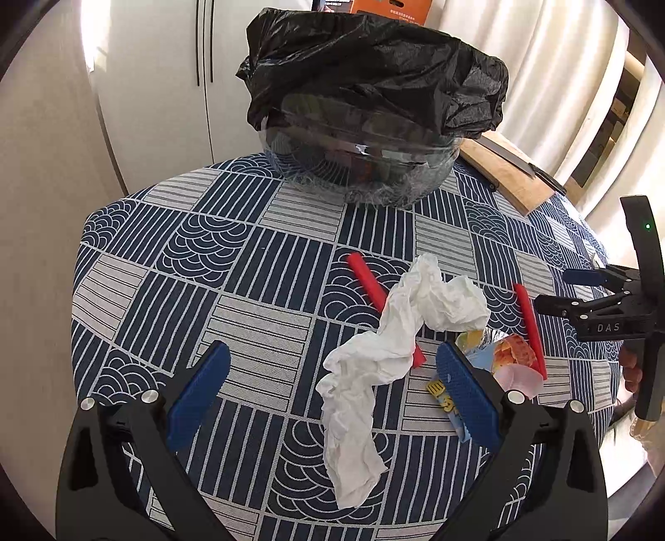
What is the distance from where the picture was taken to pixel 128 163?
0.86 m

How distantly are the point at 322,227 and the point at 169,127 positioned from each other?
3.804ft

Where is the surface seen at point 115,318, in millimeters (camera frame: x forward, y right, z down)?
(152, -177, 39)

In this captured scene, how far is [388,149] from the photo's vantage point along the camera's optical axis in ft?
0.60

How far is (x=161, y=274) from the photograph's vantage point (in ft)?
0.60

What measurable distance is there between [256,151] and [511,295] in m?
1.40

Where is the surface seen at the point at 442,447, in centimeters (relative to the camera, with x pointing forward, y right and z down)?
(13.9, 7.9, 12.7)

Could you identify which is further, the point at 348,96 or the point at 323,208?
the point at 323,208

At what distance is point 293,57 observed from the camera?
5.06 inches

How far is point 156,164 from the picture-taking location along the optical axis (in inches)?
38.27

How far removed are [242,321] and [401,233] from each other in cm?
17.2

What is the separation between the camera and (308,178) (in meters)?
0.24

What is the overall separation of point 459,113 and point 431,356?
0.627 feet

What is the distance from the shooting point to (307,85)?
14.4cm

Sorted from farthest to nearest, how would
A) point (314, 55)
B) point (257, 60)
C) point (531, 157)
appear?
point (531, 157)
point (257, 60)
point (314, 55)

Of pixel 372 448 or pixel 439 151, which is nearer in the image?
pixel 372 448

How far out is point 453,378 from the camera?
9.3cm

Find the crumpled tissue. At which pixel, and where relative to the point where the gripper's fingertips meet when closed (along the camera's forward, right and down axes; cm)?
(387,358), offset (1.0, 3.2, 1.6)
